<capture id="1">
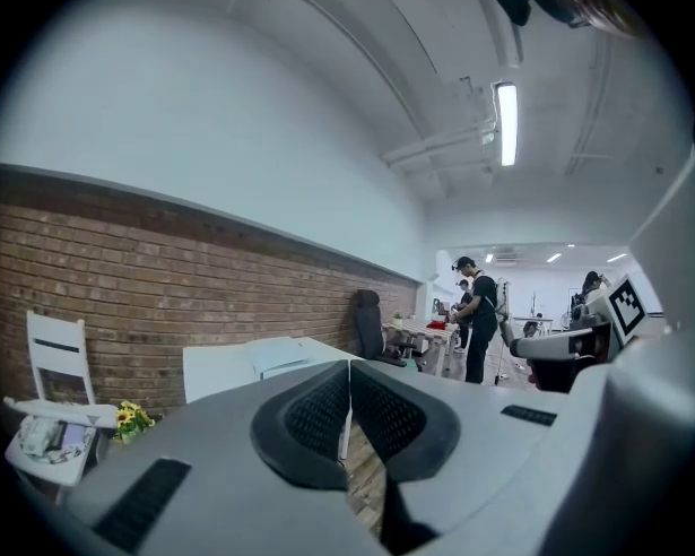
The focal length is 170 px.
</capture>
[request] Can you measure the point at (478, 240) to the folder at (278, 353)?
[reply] Around 331 cm
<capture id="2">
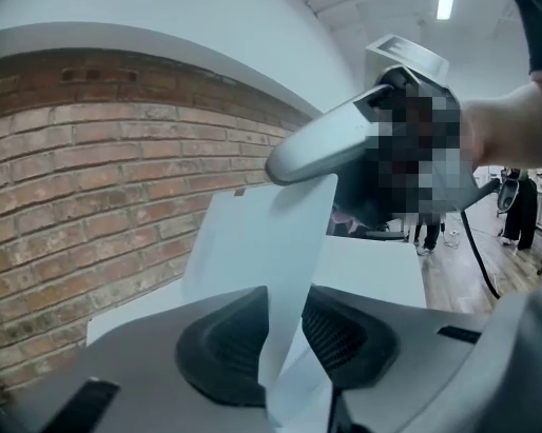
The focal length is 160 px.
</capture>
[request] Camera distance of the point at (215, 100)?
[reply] Around 50 cm
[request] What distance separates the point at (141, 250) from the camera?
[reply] Around 37 cm
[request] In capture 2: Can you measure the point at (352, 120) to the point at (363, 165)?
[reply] Around 3 cm
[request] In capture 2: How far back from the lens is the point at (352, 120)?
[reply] Around 7 cm
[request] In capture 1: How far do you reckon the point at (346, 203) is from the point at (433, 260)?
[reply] Around 232 cm
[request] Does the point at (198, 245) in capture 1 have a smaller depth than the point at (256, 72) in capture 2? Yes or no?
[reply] No
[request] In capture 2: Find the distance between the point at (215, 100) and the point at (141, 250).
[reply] Around 55 cm
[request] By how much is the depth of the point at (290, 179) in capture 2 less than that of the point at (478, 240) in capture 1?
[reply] 241 cm
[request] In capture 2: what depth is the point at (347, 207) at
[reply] Around 12 cm
